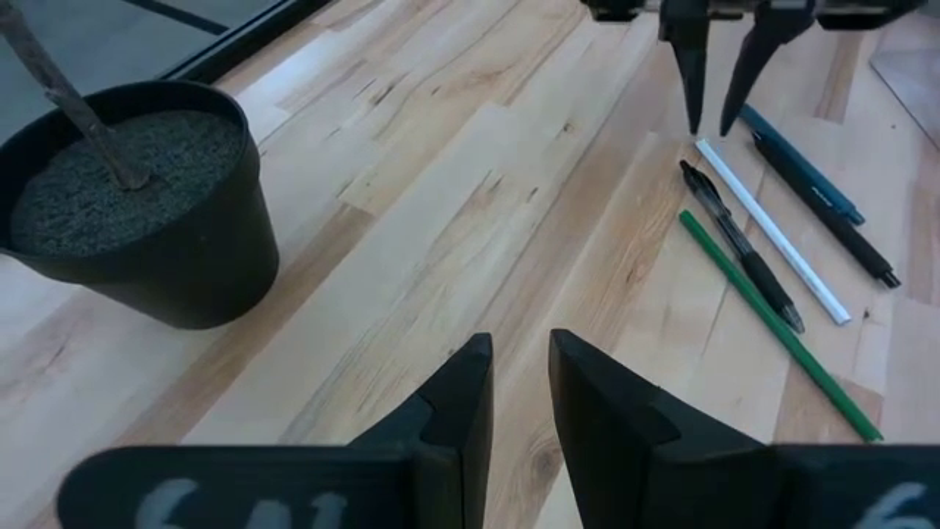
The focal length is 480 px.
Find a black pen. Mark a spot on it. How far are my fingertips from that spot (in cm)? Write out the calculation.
Where the fingertips would meet: pixel (518, 353), depth ≈ 11.0 cm
Black pen: pixel (699, 184), depth ≈ 33.4 cm
Forward = object depth − fingertip depth = 33.4 − 11.0 = 22.4 cm
Right of the fingertips ≈ 14.9 cm
Down from the fingertips ≈ -7.9 cm
Total distance = √(forward² + right² + down²) = √(22.4² + 14.9² + (-7.9)²) = 28.0 cm
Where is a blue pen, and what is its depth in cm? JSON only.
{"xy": [820, 184], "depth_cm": 32.8}
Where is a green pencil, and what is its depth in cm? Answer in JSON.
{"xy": [840, 398], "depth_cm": 24.8}
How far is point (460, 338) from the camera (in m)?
0.276
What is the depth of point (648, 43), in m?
0.447
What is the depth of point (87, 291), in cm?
29.8
